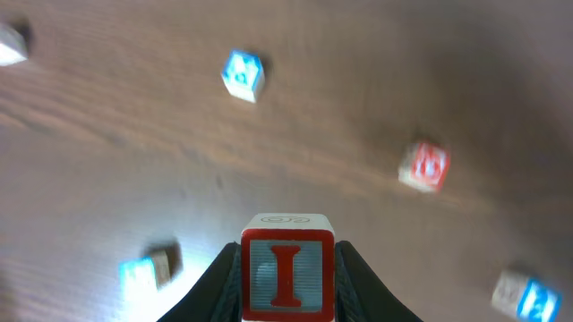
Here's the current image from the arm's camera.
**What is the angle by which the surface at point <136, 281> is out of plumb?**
87 deg

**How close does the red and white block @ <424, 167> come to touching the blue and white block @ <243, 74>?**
15.3 cm

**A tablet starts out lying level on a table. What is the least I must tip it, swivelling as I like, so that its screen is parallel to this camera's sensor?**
8 deg

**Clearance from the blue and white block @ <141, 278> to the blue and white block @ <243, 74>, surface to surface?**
16.6 cm

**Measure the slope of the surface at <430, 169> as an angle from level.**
1 deg

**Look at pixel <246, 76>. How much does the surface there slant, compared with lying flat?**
0 deg

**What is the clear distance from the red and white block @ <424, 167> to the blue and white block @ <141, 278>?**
23.5 cm

